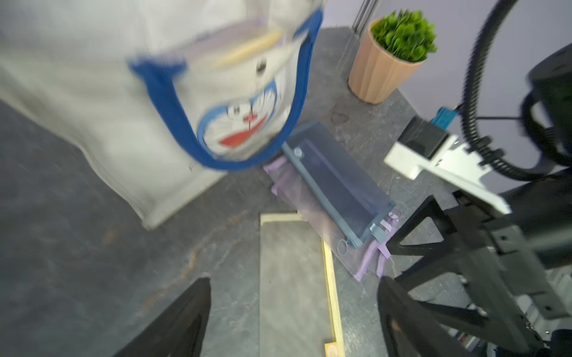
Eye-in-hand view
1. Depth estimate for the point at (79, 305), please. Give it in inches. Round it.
9
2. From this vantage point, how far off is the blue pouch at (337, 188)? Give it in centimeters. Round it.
38
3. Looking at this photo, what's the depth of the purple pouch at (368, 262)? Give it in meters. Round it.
0.34
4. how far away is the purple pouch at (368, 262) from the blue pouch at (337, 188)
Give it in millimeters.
129
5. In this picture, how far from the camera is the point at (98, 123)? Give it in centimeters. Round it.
14
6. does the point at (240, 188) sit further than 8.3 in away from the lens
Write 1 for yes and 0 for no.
1
